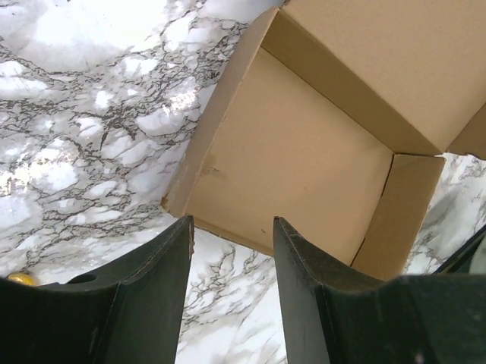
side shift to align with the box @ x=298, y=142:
0.064 metres to the right.
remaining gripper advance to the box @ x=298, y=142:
0.162 metres.
